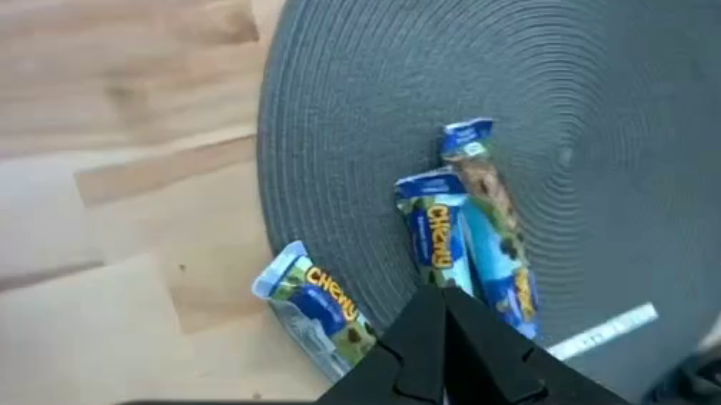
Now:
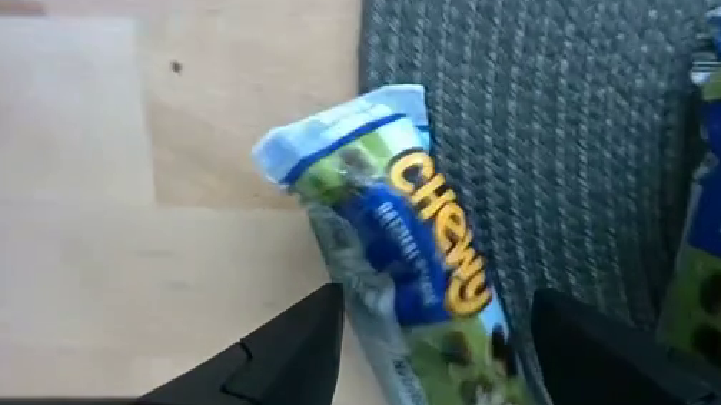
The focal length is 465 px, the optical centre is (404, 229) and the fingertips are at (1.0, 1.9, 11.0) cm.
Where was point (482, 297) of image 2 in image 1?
[355, 312]
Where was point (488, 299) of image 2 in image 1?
[358, 313]
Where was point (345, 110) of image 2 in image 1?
[278, 261]
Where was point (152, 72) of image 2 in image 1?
[169, 272]
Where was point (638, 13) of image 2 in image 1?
[371, 189]
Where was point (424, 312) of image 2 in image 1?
[337, 326]
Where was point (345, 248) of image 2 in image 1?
[294, 316]
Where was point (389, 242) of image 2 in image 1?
[316, 304]
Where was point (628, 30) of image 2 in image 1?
[370, 196]
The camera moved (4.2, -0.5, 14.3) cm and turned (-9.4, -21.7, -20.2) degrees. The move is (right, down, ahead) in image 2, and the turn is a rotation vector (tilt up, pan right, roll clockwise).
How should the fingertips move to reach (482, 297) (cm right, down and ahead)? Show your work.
Match in image 1: (355, 312)
Lens distortion: small
Without the rotation = (355, 312) rotated by (9.4, 21.7, 20.2) degrees = (518, 246)
Shift in y = 246 - 297 = -51 px
Pixels from centre = 246 - 229 = 17 px
Depth = (focal length * move down - pixels from centre * move ahead) / shift = (465 * (-0.5) - 17 * 14.3) / (-51) = (-232.5 - 243.1) / (-51) = -475.6 / (-51) = 9.3 cm
Right of the camera = (x - centre x) * depth / focal length = (482 - 404) * 9.3 / 465 = 1.6 cm
Down from the camera = (y - centre y) * depth / focal length = (297 - 229) * 9.3 / 465 = 1.4 cm
Offset = (right, down, depth) - fingertips = (1.6, 1.4, 9.3) - (1.0, 1.9, 11.0) = (0.6, -0.5, -1.7) cm
Between the fingers? maybe
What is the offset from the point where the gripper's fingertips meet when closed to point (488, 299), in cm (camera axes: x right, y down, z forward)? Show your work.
Match in image 1: (358, 313)
Lens distortion: small
Without the rotation = (358, 313) rotated by (9.4, 21.7, 20.2) degrees = (520, 248)
Shift in y = 248 - 299 = -51 px
Pixels from centre = 248 - 229 = 19 px
Depth = (focal length * move down - pixels from centre * move ahead) / shift = (465 * (-0.5) - 19 * 14.3) / (-51) = (-232.5 - 271.7) / (-51) = -504.2 / (-51) = 9.9 cm
Right of the camera = (x - centre x) * depth / focal length = (488 - 404) * 9.9 / 465 = 1.8 cm
Down from the camera = (y - centre y) * depth / focal length = (299 - 229) * 9.9 / 465 = 1.5 cm
Offset = (right, down, depth) - fingertips = (1.8, 1.5, 9.9) - (1.0, 1.9, 11.0) = (0.8, -0.4, -1.1) cm
Between the fingers? yes
